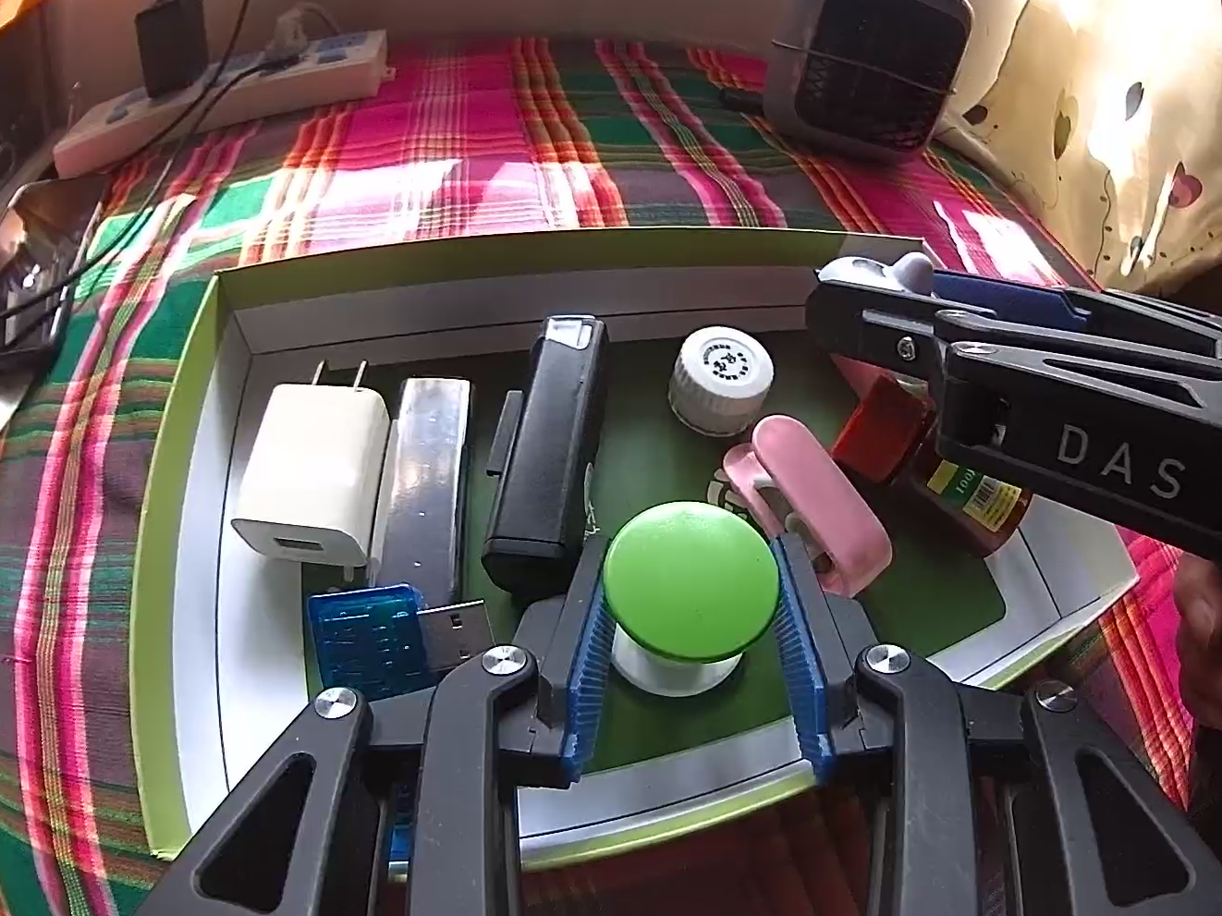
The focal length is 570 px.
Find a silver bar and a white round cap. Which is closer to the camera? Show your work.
Silver bar: at (428, 480), depth ≈ 12.5 cm
White round cap: at (721, 369), depth ≈ 15.5 cm
Depths: 12.5 < 15.5
Closer to the camera: silver bar
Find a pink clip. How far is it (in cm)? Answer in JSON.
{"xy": [812, 507], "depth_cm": 12.8}
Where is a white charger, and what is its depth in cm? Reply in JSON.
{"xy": [312, 470], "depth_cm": 10.6}
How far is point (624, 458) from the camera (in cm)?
15.3
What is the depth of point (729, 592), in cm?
10.0
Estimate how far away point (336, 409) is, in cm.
11.8
